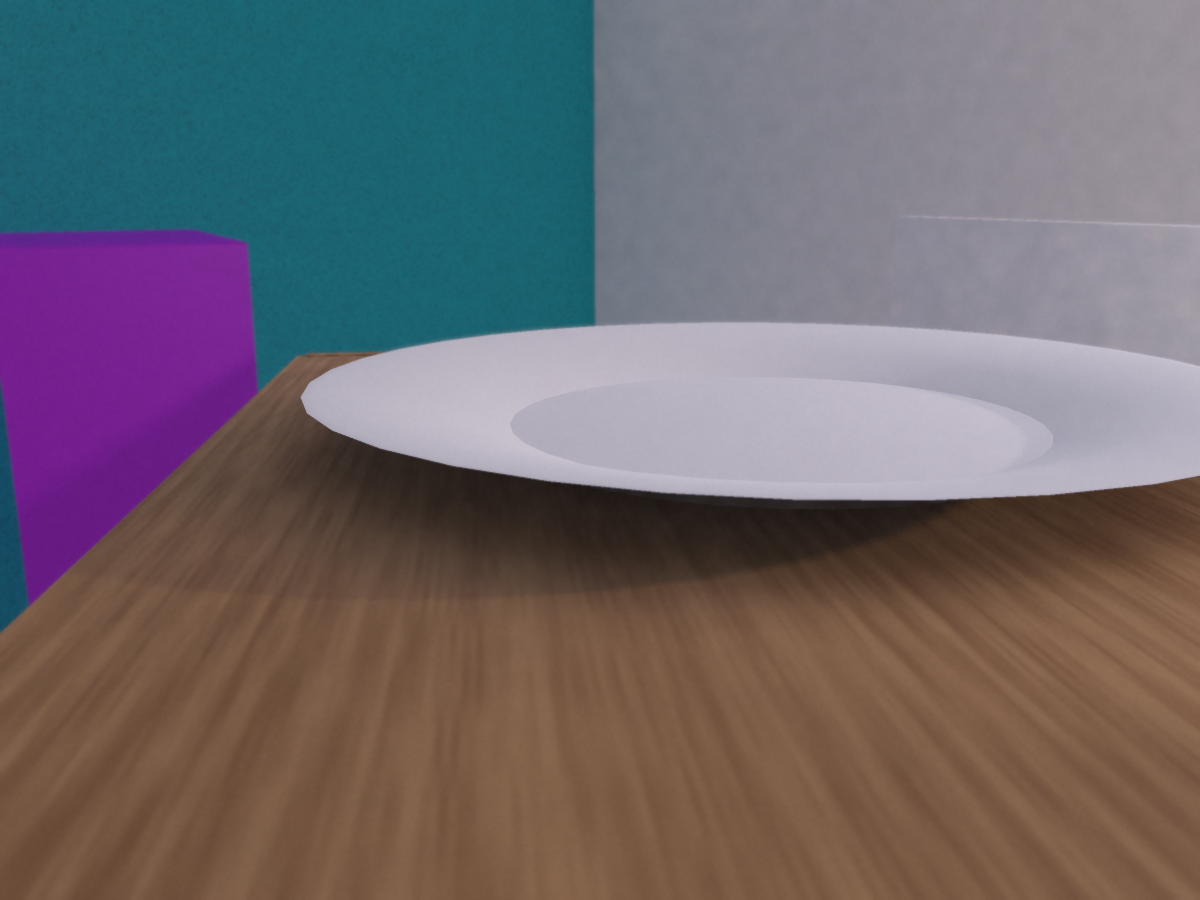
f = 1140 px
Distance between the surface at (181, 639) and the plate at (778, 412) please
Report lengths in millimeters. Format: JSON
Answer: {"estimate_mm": 195}
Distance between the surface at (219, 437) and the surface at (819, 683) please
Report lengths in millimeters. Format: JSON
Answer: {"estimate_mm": 210}
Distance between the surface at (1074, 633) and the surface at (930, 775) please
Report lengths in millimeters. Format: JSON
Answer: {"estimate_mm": 55}
